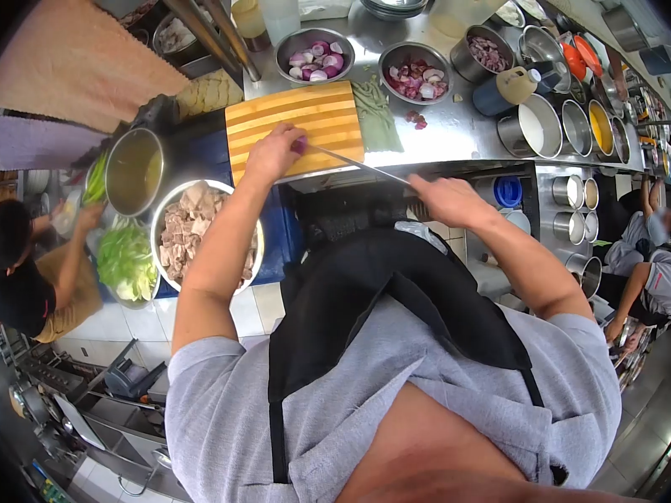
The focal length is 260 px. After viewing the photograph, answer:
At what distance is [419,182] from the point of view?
41.3cm

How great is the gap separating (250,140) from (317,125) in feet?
0.510

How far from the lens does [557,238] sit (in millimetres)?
720

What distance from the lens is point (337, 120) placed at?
51.4 centimetres

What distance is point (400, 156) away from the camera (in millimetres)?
554

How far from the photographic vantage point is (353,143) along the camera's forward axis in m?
0.526

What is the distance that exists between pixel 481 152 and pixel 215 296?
673 millimetres

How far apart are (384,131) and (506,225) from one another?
1.160ft

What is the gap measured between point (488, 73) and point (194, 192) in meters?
0.837

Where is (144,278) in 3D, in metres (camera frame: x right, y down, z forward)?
(-0.714, 0.099, 0.762)

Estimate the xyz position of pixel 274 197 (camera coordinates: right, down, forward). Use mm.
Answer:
(-207, -184, 848)

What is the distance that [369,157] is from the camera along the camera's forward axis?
54.7cm

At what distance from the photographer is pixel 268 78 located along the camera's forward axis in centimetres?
51.4

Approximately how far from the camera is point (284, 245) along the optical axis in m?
0.854

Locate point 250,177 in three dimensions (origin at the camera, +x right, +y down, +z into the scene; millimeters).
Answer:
(-146, -126, 410)

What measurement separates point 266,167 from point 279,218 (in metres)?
0.445

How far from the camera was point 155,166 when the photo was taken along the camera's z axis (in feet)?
2.387
